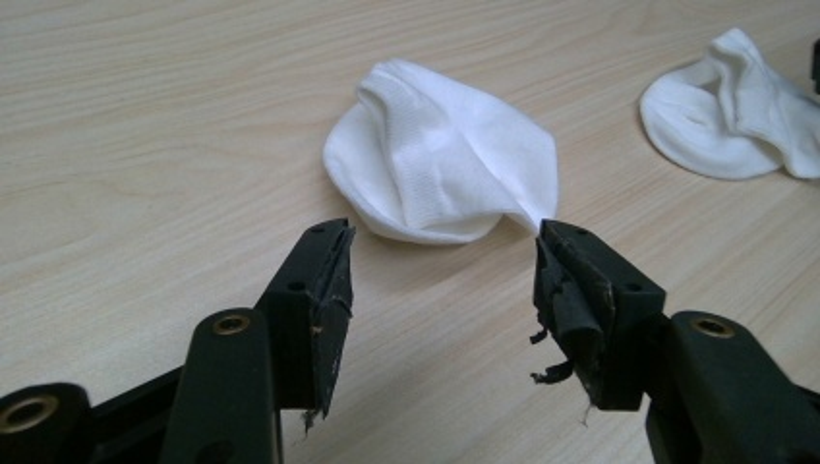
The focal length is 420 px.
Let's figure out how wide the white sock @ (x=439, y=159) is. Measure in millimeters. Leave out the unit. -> 96
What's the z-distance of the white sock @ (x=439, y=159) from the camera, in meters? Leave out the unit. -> 0.154
